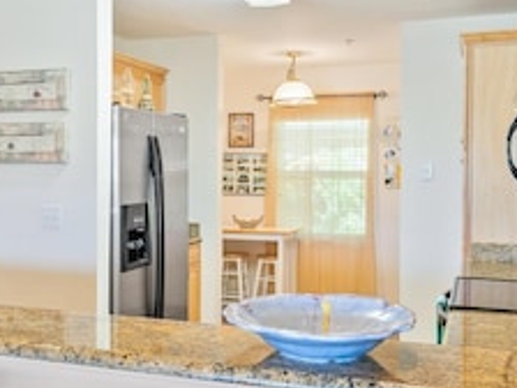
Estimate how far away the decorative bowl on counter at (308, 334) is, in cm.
123.0
